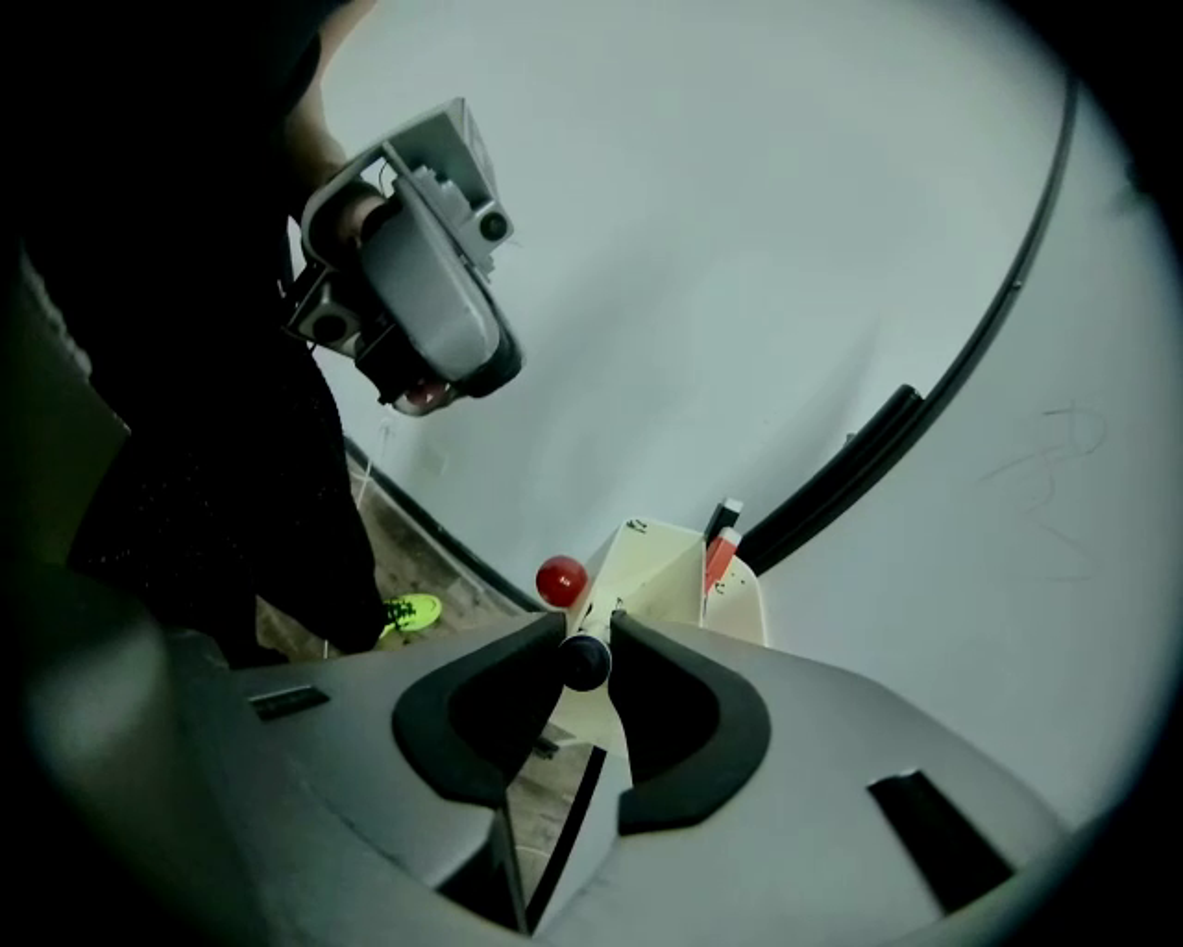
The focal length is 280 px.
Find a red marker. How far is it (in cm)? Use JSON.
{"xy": [719, 553], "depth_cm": 15.3}
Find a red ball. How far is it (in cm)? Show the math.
Position in the image: (561, 581)
Opposite edges: (543, 599), (580, 562)
Size in pixels = √((580 - 543)² + (599 - 562)²) = 52 px
Actual size ≈ 2.9 cm
Depth = focal length · actual size / size in pixels = 280 · 2.9 / 52 = 15.6 cm
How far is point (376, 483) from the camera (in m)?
0.995
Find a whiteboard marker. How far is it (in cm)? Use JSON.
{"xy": [585, 664], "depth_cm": 9.1}
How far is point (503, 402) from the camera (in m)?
0.685
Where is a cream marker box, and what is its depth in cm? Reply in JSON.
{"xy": [653, 570], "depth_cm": 19.8}
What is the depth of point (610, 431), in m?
0.629
